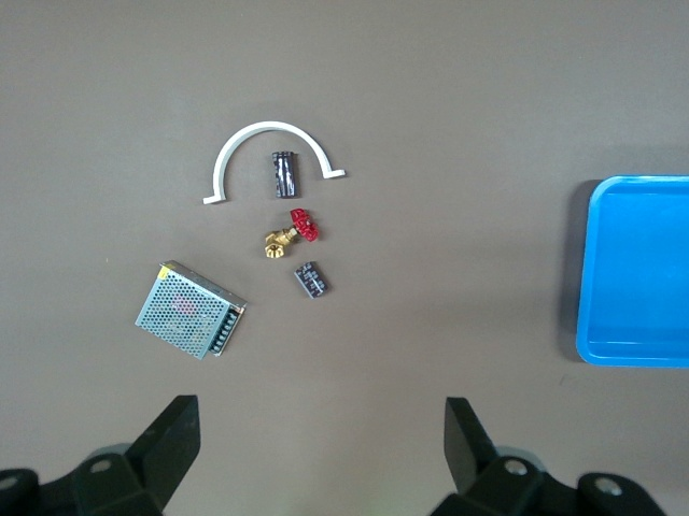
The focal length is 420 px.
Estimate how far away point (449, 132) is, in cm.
57.4
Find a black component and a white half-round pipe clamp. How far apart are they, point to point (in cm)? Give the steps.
Black component: pixel (283, 160), depth ≈ 56.8 cm
White half-round pipe clamp: pixel (256, 128), depth ≈ 56.6 cm
Gap across the image ≈ 5.7 cm
Depth gap = 56.8 - 56.6 = 0.2 cm
Total distance = √(gap across the image² + depth gap²) = √(5.7² + 0.2²) = 5.7 cm
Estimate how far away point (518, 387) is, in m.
0.63
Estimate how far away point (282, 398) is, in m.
0.65
